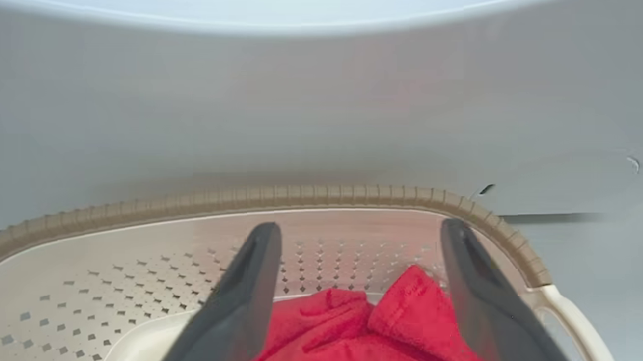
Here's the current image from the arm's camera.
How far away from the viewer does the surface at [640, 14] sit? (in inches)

Its depth is about 5 inches.

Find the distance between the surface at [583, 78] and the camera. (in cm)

Estimated at 15 centimeters.

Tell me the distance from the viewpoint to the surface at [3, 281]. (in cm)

It's 18 centimeters away.

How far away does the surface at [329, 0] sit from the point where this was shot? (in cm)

Around 13 centimeters.

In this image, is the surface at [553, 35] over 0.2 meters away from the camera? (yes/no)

no

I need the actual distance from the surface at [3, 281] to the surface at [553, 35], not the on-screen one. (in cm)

Estimated: 24 centimeters.

